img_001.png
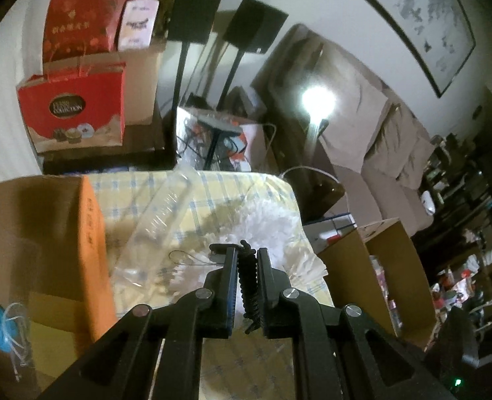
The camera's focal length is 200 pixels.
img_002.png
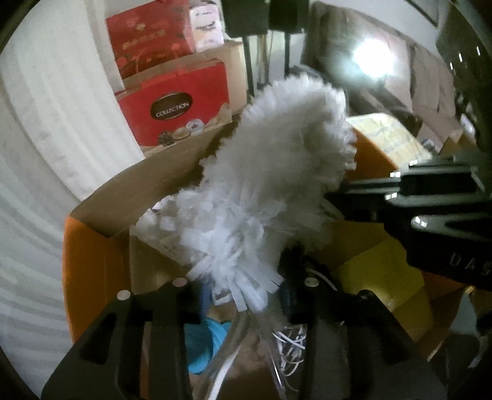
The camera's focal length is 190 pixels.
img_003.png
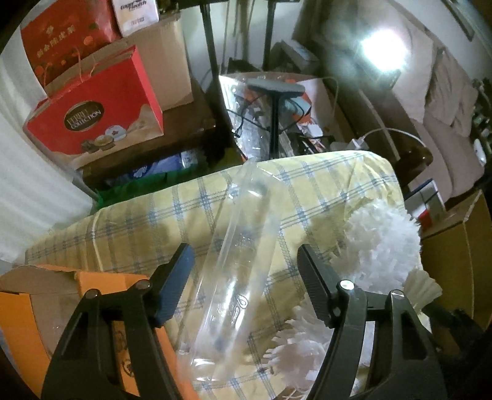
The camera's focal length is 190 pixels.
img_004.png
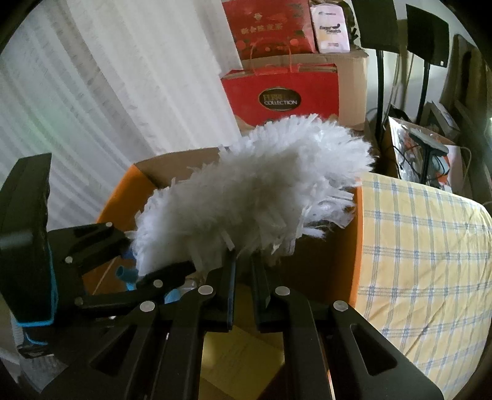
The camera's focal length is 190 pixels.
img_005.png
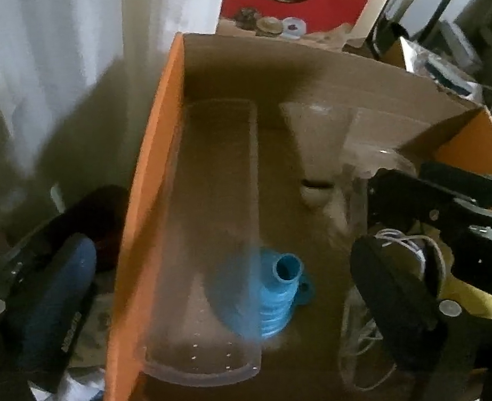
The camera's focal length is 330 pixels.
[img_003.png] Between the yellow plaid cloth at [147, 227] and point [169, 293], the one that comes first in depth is point [169, 293].
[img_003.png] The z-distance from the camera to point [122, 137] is 38.5cm.
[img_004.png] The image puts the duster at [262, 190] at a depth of 11.2cm.
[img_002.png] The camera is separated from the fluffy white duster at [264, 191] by 10.2cm.
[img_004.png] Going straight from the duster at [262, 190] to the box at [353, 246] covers 6.7cm.
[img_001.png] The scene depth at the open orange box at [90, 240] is 14.0cm.
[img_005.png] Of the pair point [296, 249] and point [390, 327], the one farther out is point [296, 249].
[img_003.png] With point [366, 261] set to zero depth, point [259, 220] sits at 6.6cm.
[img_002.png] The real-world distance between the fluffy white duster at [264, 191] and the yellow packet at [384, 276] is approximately 10.1cm.
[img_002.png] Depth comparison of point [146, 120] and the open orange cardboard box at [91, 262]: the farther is point [146, 120].
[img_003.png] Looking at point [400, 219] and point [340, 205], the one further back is point [340, 205].
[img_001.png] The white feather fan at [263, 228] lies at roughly 25.1cm from the camera.
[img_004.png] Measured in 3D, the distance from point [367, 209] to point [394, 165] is 30.2cm.
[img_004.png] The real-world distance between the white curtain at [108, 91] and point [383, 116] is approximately 92.0cm.
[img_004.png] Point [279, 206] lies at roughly 10.7cm from the camera.
